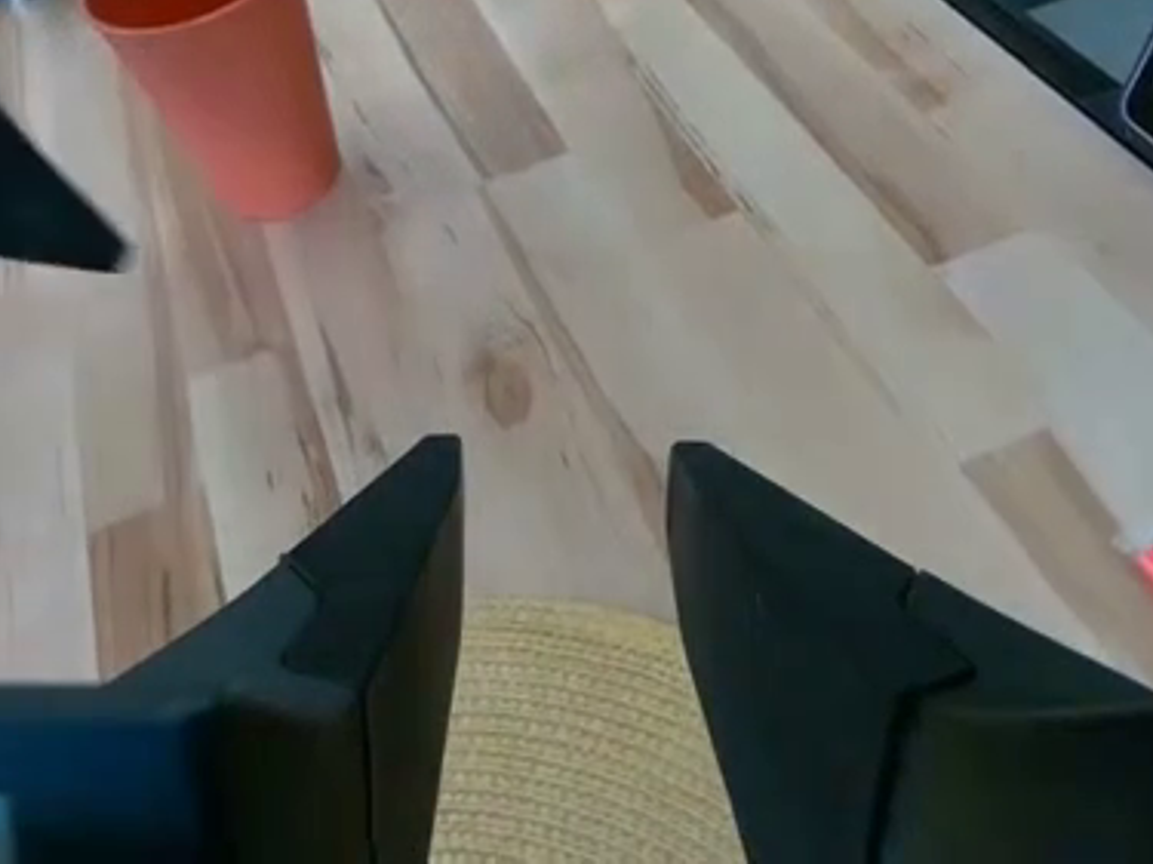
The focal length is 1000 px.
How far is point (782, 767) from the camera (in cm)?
7.7
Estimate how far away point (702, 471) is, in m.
0.097
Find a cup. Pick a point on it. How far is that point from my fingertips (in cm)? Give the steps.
Where the fingertips would meet: pixel (585, 495), depth ≈ 11.0 cm
Cup: pixel (216, 50), depth ≈ 35.6 cm
Ahead = object depth − fingertip depth = 35.6 − 11.0 = 24.6 cm
Right of the fingertips ≈ -10.9 cm
Down from the fingertips ≈ -11.6 cm
Total distance = √(ahead² + right² + down²) = √(24.6² + (-10.9)² + (-11.6)²) = 29.3 cm
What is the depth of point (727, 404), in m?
0.341
